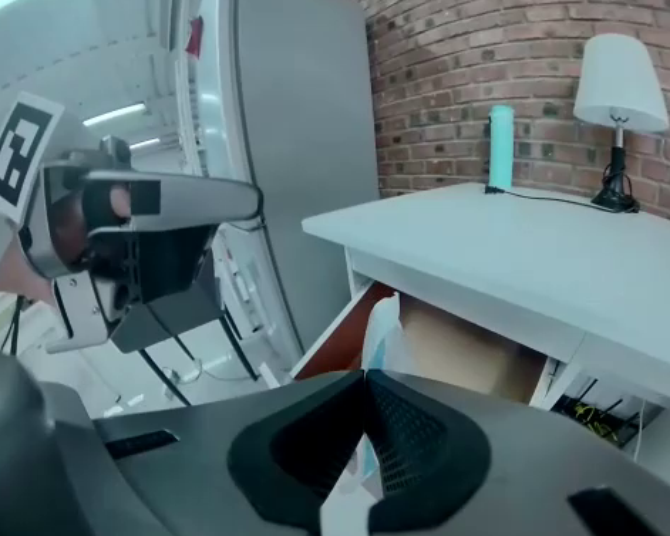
**whats closer to the camera the tall grey cabinet at (296,167) or point (404,149)**
the tall grey cabinet at (296,167)

**What's the distance between point (546,147) and the tall grey cabinet at (296,167)? A rough figure will do.**
69 centimeters

**is point (179,279) further away than 6 centimeters from cam**
yes

**camera to point (558,367) distance pls
A rough figure will do.**
13 centimeters

**Is it the case that point (546,147) lies farther from the camera than point (242,246)?**
no

**Between point (404,149) and point (558,367), what's the distance? A rough figure will do.**
80 centimeters

